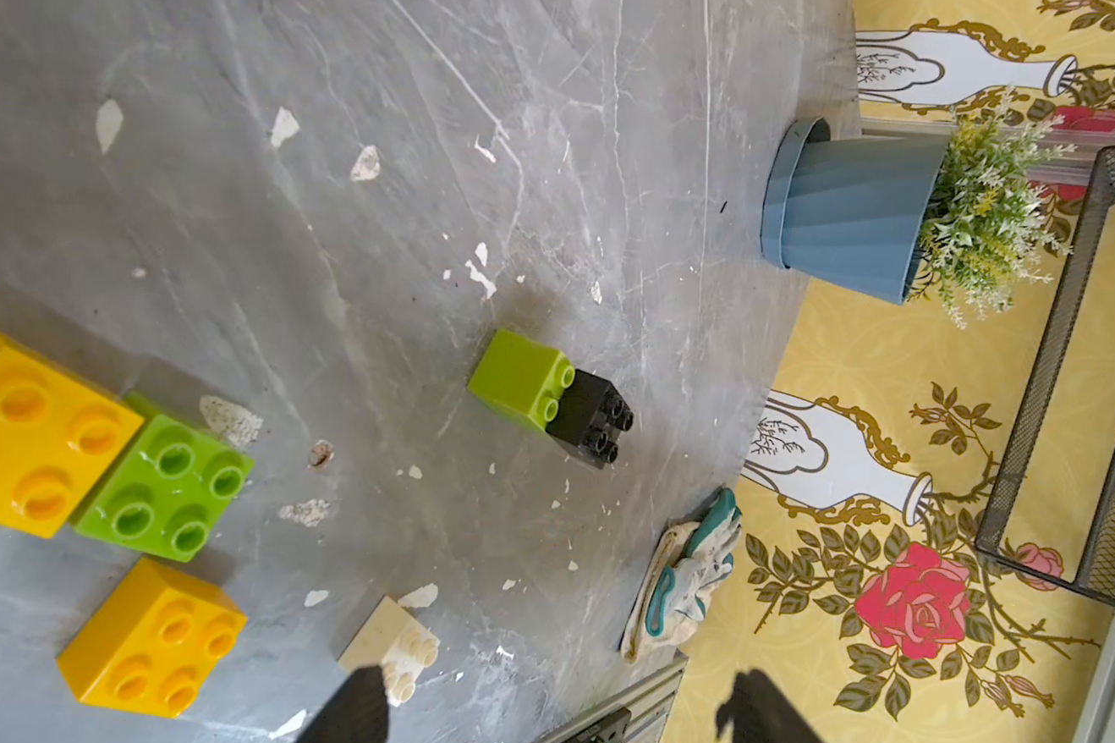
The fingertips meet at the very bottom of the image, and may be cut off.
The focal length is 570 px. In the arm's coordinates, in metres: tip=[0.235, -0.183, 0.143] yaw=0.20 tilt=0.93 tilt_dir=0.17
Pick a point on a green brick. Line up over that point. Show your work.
Green brick: pixel (170, 486)
Where the gripper would land: (213, 451)
Offset right in the picture ≈ -0.012 m
Offset up in the picture ≈ -0.004 m
Picture right, in the arm's axes = (cos(yaw), sin(yaw)) = (cos(0.20), sin(0.20)) = (0.980, 0.199)
Picture up, in the arm's axes = (-sin(yaw), cos(yaw)) = (-0.199, 0.980)
Move = offset right × picture right + offset up × picture up = -0.012 × (0.980, 0.199) + (-0.004) × (-0.199, 0.980) = (-0.011, -0.006) m
New position = tip + move = (0.235, -0.183) + (-0.011, -0.006) = (0.224, -0.189) m
Distance to move = √((-0.011)² + (-0.006)²) = 0.013 m
Already lined up (within 0.02 m)? 0.013 < 0.02, so yes
